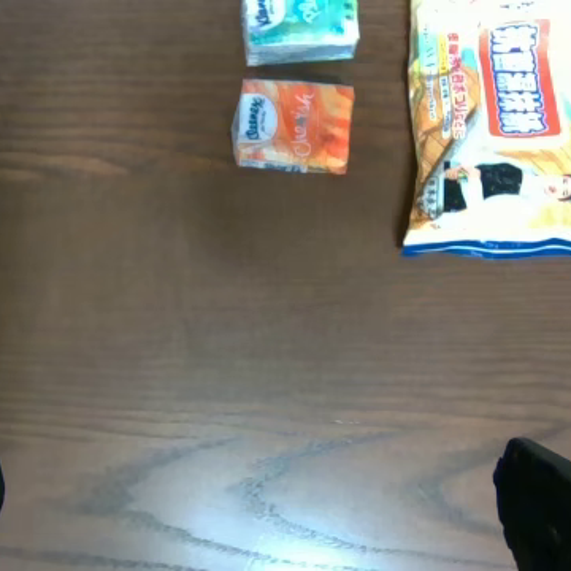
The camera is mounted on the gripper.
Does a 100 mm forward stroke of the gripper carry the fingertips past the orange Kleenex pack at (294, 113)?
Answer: no
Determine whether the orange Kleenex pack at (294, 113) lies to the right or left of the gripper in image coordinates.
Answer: right
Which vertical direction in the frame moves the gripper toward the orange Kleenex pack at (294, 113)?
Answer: up
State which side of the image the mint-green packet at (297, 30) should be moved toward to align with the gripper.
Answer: left
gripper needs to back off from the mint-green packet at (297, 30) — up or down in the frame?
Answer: down
